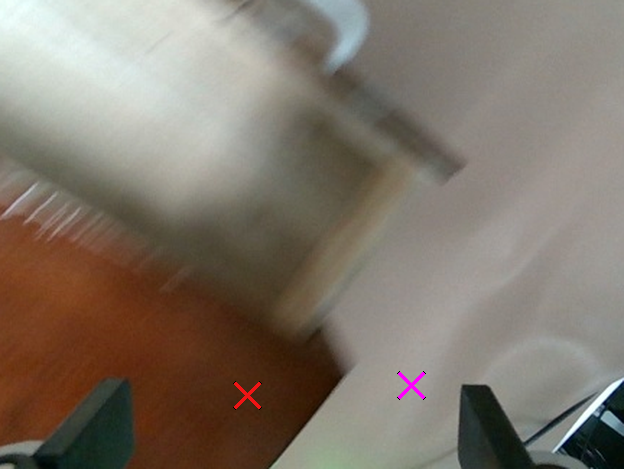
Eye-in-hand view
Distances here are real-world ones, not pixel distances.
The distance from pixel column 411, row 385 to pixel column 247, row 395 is 0.350 m.
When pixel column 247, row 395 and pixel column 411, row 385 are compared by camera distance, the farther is pixel column 411, row 385.
